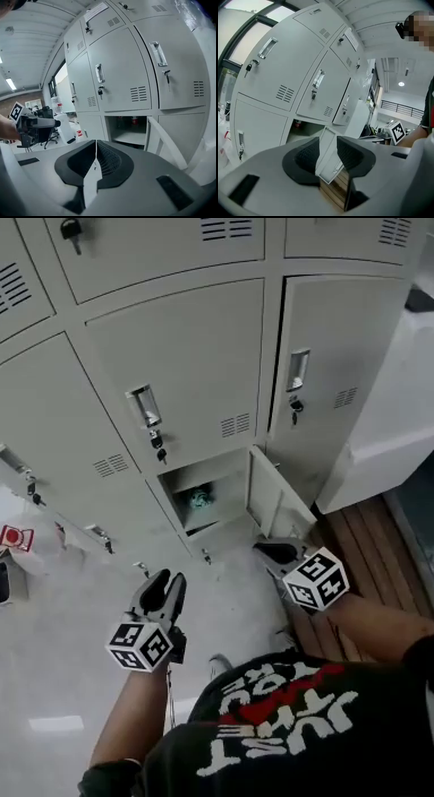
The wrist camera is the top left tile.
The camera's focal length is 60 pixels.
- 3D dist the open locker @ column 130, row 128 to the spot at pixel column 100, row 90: 44.2 cm
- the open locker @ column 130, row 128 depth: 56.5 cm
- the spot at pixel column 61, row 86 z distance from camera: 196.6 cm
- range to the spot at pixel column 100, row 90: 31.8 cm
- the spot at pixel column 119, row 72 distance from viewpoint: 28.7 cm
